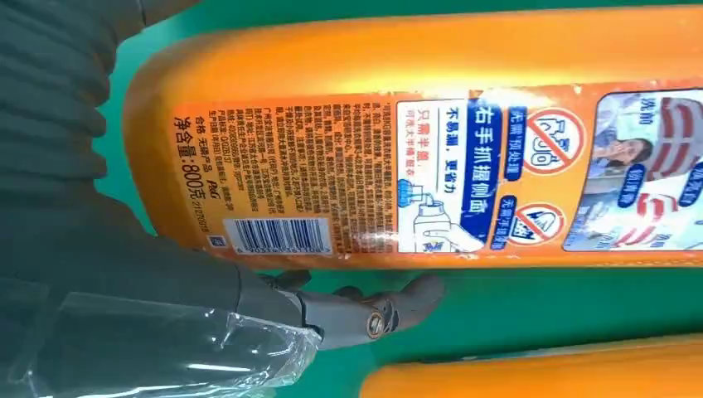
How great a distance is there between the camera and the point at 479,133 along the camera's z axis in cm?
8.4

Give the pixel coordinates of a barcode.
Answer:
(277, 236)

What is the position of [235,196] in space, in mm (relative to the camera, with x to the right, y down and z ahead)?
(-33, -1, 102)

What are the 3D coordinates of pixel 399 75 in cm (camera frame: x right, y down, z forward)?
(1.1, -3.0, 8.4)

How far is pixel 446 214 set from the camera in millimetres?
96

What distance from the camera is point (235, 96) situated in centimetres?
8.9

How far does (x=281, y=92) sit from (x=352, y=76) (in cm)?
1.8

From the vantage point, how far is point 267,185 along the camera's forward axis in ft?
0.325

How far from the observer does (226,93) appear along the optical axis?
89 mm

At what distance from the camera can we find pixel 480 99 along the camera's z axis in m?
0.082

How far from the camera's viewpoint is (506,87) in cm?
8.1

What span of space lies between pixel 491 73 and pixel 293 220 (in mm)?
62

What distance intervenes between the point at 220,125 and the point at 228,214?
0.025 meters

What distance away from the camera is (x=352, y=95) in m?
0.085

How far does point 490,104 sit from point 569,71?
1.9cm
